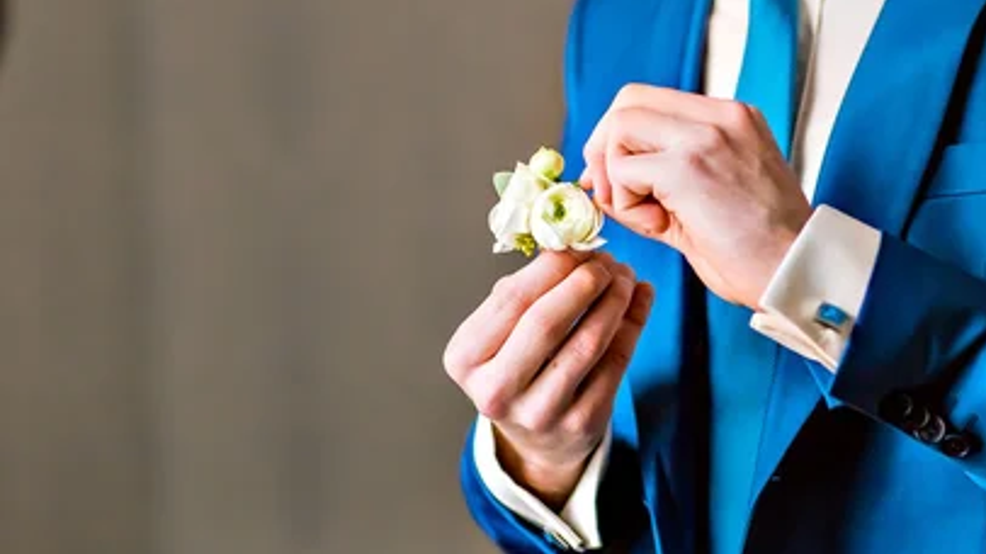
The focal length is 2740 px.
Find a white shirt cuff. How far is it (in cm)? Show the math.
Pixel: (819, 287)
Opposite edges: (795, 351), (848, 217)
Span in pixels = √((848 - 795)² + (351 - 217)²) = 144 px
Real span ≈ 8.0 cm
Depth = focal length × real span / span in pixels = 2740 × 8.0 / 144 = 152.2 cm
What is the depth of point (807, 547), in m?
1.659
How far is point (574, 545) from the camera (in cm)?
180.2
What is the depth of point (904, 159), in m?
1.617
